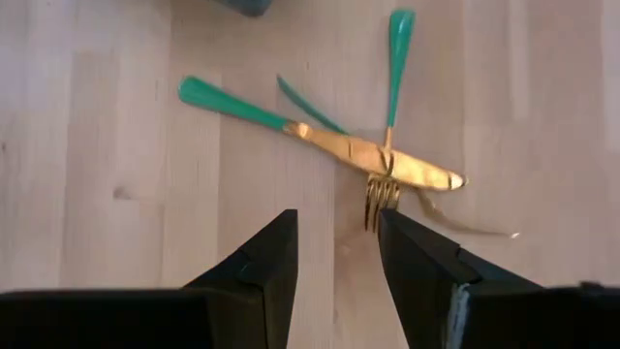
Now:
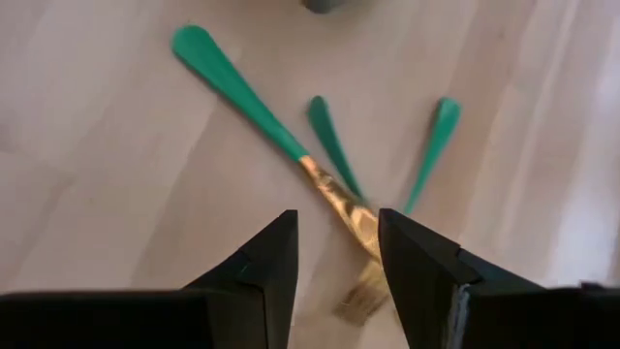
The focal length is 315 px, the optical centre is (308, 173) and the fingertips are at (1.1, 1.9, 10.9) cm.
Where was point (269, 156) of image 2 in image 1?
[268, 138]
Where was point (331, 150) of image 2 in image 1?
[305, 108]
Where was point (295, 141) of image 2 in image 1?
[279, 117]
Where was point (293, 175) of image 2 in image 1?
[289, 142]
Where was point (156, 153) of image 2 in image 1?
[200, 168]
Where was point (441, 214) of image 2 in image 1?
[433, 114]
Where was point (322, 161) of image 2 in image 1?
[305, 121]
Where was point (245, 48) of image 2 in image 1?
[223, 72]
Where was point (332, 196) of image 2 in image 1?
[325, 144]
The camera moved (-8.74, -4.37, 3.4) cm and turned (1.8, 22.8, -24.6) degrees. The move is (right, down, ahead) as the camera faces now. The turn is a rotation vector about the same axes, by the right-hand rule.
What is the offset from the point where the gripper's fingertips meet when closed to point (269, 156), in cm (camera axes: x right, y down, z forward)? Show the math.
Same point in image 1: (268, 138)
Lens distortion: small
Without the rotation = (268, 138) rotated by (-1.8, -22.8, 24.6) degrees = (151, 100)
Disparity in x = 151 - 269 = -118 px
Pixels from centre = 151 - 308 = -157 px
Depth = (focal length * move right - pixels from centre * move ahead) / disparity = (315 * (-8.74) - (-157) * 3.4) / (-118) = (-2753.1 - (-533.8)) / (-118) = -2219.3 / (-118) = 18.8 cm
Right of the camera = (x - centre x) * depth / focal length = (269 - 308) * 18.8 / 315 = -2.3 cm
Down from the camera = (y - centre y) * depth / focal length = (156 - 173) * 18.8 / 315 = -1.0 cm
Offset = (right, down, depth) - fingertips = (-2.3, -1.0, 18.8) - (1.1, 1.9, 10.9) = (-3.4, -2.9, 7.9) cm
Would closing now pinch that exact spot? no
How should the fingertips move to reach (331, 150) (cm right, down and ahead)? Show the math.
Same point in image 1: (305, 108)
Lens distortion: small
Without the rotation = (305, 108) rotated by (-1.8, -22.8, 24.6) degrees = (205, 91)
Disparity in x = 205 - 331 = -126 px
Pixels from centre = 205 - 308 = -103 px
Depth = (focal length * move right - pixels from centre * move ahead) / disparity = (315 * (-8.74) - (-103) * 3.4) / (-126) = (-2753.1 - (-350.2)) / (-126) = -2402.9 / (-126) = 19.1 cm
Right of the camera = (x - centre x) * depth / focal length = (331 - 308) * 19.1 / 315 = 1.4 cm
Down from the camera = (y - centre y) * depth / focal length = (150 - 173) * 19.1 / 315 = -1.4 cm
Offset = (right, down, depth) - fingertips = (1.4, -1.4, 19.1) - (1.1, 1.9, 10.9) = (0.3, -3.3, 8.2) cm
Would closing now pinch that exact spot? no
